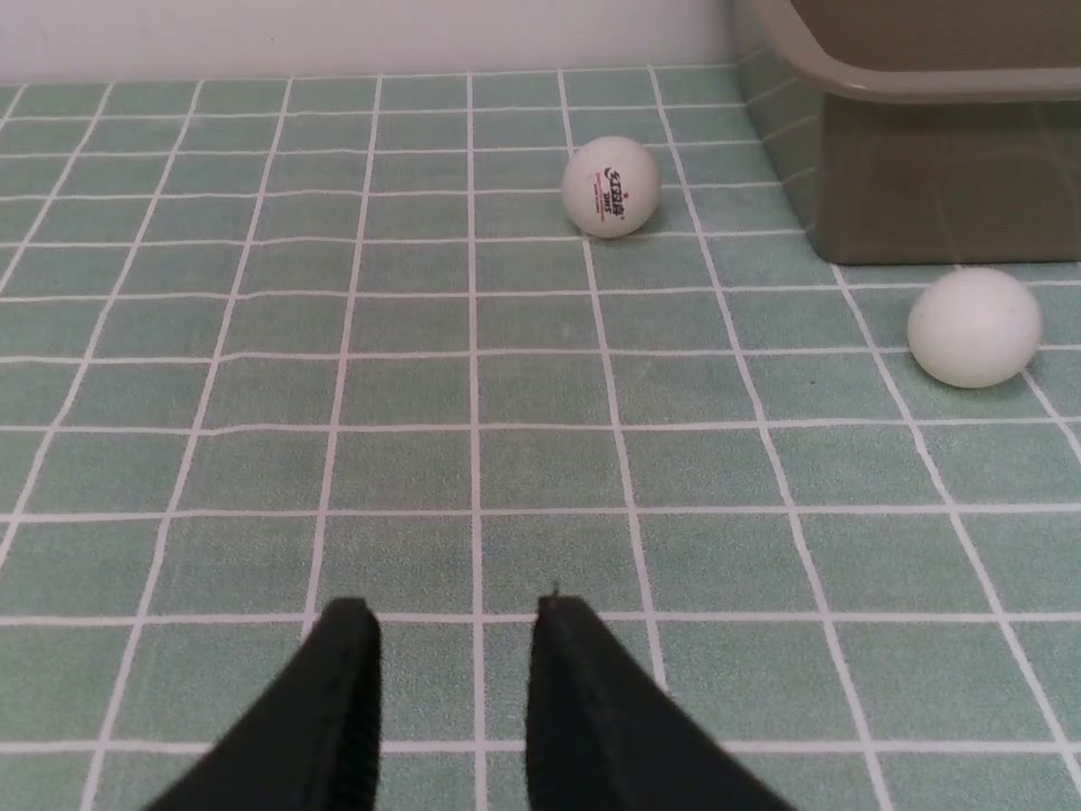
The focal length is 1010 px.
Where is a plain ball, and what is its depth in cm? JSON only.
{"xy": [975, 327], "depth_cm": 33.0}
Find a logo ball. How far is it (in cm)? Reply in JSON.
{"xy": [612, 186], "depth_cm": 40.2}
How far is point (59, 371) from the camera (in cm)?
37.3
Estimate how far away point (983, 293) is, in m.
0.332
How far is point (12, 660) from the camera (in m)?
0.281
